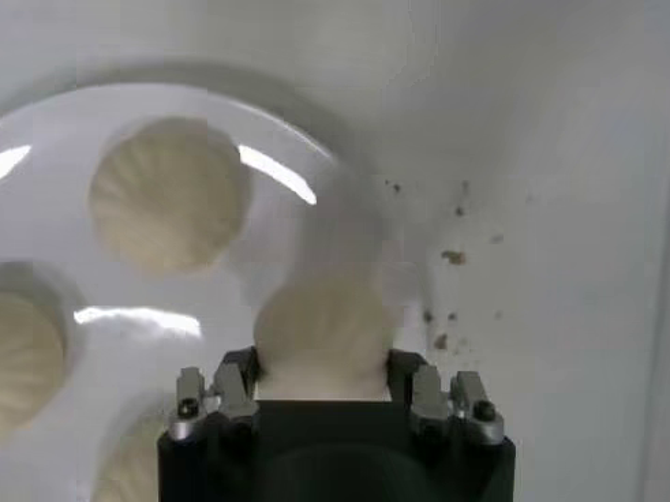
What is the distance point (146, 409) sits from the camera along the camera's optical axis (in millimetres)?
269

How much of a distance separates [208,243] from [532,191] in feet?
0.705

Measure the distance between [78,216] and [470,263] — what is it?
0.248 metres

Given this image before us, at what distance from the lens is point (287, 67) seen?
27.5 cm

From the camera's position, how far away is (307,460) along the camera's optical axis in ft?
0.423

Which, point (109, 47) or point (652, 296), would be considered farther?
point (652, 296)

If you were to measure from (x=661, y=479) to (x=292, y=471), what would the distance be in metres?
0.330

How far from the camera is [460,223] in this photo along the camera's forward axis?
0.301 m

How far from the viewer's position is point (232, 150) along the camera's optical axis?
0.843ft

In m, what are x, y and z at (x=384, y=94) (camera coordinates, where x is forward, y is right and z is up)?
(0.287, 0.031, 0.099)

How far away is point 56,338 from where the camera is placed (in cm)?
24.2

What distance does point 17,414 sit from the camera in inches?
8.48

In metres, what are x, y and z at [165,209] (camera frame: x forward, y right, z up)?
(0.236, -0.092, 0.023)

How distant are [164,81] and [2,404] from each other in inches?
7.82

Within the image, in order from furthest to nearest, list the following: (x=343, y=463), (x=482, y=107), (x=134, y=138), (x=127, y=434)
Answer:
(x=482, y=107) > (x=127, y=434) > (x=134, y=138) > (x=343, y=463)

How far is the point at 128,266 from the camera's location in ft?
0.856

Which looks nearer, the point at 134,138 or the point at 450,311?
the point at 134,138

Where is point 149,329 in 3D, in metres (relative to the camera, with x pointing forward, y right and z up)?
(0.266, -0.114, -0.048)

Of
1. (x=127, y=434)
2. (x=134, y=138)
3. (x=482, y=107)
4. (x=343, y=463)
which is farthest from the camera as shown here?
(x=482, y=107)

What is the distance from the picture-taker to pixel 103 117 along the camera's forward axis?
24.0 cm

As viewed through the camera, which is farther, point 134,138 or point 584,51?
point 584,51

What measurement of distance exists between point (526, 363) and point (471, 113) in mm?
172

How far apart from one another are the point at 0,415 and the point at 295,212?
18.9 cm
